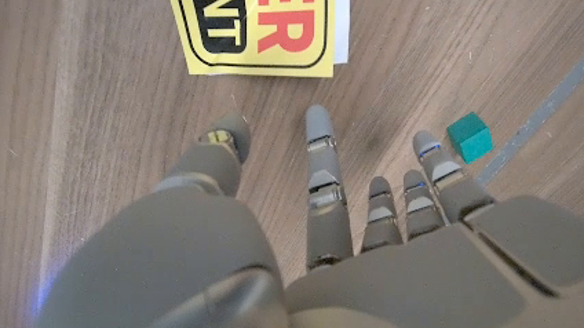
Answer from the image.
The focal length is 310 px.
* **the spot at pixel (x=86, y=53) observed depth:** 0.215 metres
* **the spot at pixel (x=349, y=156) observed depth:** 0.270 metres
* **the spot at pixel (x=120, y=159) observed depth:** 0.258 metres
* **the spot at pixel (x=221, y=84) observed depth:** 0.230 metres
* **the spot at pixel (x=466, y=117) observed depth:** 0.252 metres
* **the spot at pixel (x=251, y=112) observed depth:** 0.243 metres
